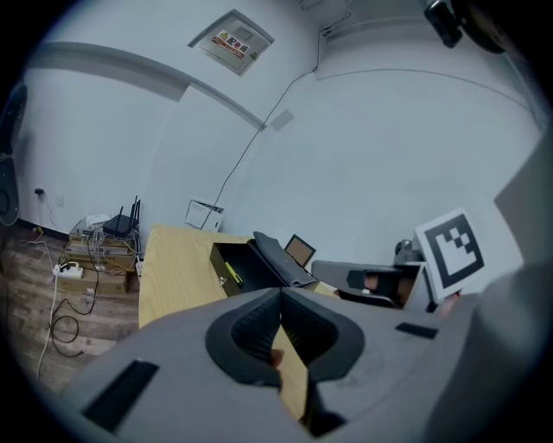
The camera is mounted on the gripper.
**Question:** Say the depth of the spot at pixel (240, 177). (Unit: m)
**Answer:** 1.068 m.

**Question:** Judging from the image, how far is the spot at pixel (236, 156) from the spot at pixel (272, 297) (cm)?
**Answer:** 109.8 cm.

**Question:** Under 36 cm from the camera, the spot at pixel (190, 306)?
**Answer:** Yep.

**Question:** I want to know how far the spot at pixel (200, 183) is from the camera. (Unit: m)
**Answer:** 0.903 m.

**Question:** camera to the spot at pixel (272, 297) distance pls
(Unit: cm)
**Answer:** 9.1 cm.

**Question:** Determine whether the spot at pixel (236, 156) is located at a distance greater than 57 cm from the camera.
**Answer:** Yep.

